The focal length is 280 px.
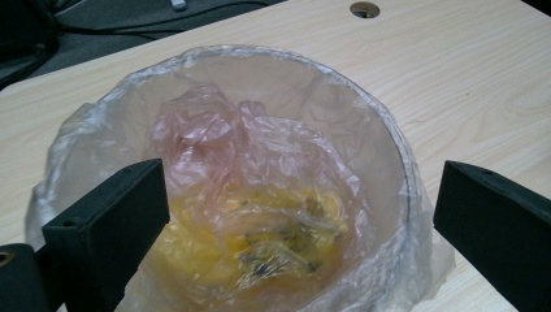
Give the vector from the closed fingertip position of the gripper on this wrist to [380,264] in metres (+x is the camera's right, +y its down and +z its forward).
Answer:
(0.028, 0.034, -0.009)

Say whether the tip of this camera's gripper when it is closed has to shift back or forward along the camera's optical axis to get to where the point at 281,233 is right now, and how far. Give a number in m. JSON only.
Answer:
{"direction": "forward", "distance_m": 0.032}

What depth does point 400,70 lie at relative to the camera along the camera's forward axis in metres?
0.386

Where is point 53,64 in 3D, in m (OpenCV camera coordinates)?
(-1.031, -0.426, 1.306)

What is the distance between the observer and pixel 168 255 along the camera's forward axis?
0.141 meters

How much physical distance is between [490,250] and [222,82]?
159mm

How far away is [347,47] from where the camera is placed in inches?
16.24

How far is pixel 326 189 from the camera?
152 millimetres

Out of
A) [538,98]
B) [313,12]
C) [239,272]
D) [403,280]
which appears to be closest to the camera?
[403,280]

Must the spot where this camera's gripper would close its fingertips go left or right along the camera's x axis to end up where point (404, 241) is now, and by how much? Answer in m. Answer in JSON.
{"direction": "right", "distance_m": 0.041}

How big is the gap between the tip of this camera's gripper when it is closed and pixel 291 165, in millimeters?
50

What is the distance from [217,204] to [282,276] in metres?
0.052

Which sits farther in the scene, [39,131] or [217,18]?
[217,18]

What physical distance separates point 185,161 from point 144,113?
3.8 cm

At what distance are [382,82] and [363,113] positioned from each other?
25.1cm

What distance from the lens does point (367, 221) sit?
0.455ft

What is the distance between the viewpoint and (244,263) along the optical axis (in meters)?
0.140

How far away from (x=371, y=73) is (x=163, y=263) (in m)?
0.350

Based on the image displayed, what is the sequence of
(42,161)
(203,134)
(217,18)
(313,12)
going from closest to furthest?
(203,134), (42,161), (313,12), (217,18)

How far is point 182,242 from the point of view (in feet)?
0.472

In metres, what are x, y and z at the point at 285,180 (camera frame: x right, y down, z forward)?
(0.006, 0.014, 0.158)

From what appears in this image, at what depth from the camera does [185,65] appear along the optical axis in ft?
0.546

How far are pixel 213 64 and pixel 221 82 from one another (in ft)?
0.042

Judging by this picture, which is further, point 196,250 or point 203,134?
point 203,134

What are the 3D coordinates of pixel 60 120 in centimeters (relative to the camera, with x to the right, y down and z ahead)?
(-26.5, -4.4, 34.6)

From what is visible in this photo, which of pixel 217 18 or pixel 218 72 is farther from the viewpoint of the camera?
pixel 217 18

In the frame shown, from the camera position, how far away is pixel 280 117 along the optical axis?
0.610ft
